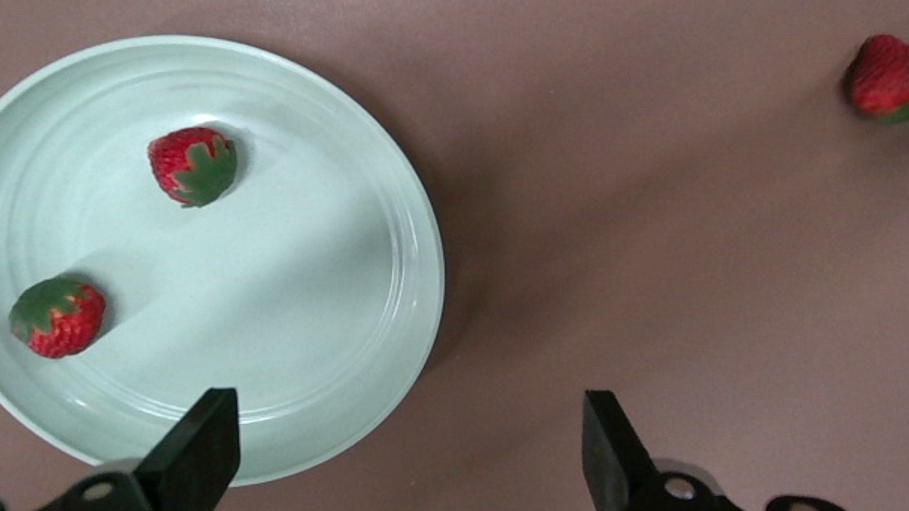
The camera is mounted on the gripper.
How far away from the fingertips is the plate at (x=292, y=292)? Answer in a sentence.
Answer: The gap from the gripper tips to the plate is around 113 millimeters.
Along the approach vector, what's the offset from the TCP to the strawberry at (x=193, y=160)? Answer in a sentence.
Answer: Along the tool axis, the strawberry at (x=193, y=160) sits beyond the tool tip by 61 millimeters.
Compute the lateral displacement of the strawberry at (x=193, y=160) from the center of the fingertips. Answer in a sentence.
Answer: Lining my fingers up with the strawberry at (x=193, y=160) takes a sideways move of 87 millimeters to the left.
Operator here: in the gripper camera, should I jog up or down to aim at the strawberry at (x=193, y=160)? Answer in a sentence.
Answer: In the wrist camera image, pointing straight at the strawberry at (x=193, y=160) requires the gripper to move up.
